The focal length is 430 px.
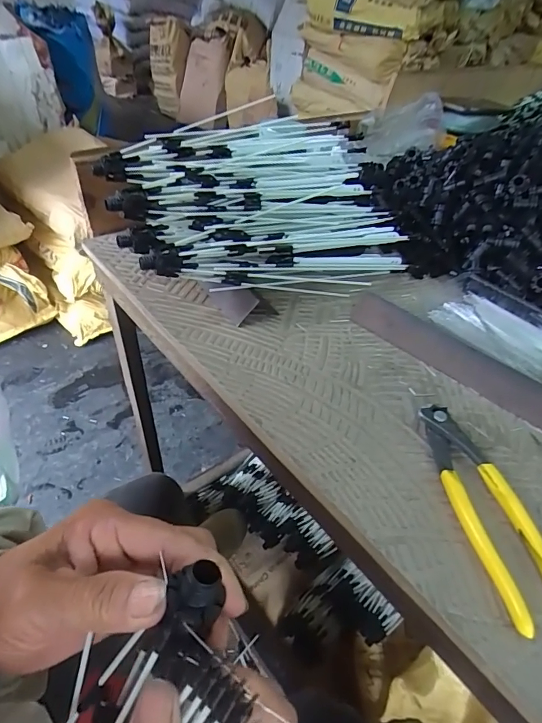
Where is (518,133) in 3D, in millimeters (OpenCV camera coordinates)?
(336, -309, 584)

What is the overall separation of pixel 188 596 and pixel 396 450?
0.218m

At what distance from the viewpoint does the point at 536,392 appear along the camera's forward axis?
376 mm

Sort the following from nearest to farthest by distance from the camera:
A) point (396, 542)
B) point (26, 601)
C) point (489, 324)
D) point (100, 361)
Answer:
point (26, 601)
point (396, 542)
point (489, 324)
point (100, 361)

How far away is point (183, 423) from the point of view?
138.3cm

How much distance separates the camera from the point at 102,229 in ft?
1.810

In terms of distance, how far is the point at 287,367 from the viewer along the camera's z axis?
1.311 ft

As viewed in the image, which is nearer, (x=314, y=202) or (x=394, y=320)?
(x=394, y=320)

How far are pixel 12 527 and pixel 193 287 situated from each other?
1.015 feet

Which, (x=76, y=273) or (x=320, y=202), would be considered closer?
(x=320, y=202)

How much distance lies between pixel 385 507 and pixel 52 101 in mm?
2351

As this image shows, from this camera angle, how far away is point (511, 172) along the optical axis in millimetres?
563

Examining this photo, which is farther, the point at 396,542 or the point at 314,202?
the point at 314,202

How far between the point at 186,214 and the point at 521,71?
1.003m

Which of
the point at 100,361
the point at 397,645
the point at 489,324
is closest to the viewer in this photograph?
the point at 489,324

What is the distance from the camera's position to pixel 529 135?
0.569 meters

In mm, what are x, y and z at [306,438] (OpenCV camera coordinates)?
(28, 61, 340)

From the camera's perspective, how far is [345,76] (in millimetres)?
2202

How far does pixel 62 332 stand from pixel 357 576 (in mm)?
1433

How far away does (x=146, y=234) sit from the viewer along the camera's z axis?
43.3cm

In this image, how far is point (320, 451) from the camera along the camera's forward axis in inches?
13.05

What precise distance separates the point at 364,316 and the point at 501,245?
0.673 feet

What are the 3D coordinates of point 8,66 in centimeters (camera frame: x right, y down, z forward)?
(-111.3, -125.2, 182.6)
